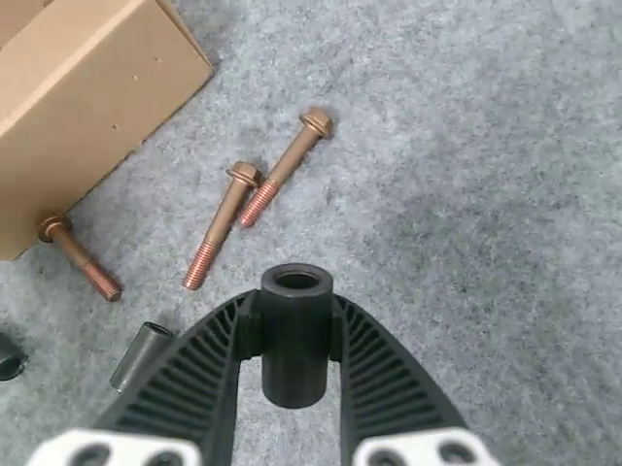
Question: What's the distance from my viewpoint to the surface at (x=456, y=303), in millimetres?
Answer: 202

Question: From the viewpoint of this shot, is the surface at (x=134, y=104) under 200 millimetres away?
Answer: no

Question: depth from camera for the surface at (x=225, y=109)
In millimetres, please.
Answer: 275

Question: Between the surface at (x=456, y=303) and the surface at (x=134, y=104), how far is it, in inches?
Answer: 8

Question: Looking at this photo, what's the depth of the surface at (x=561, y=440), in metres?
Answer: 0.18

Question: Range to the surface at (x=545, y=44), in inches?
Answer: 9

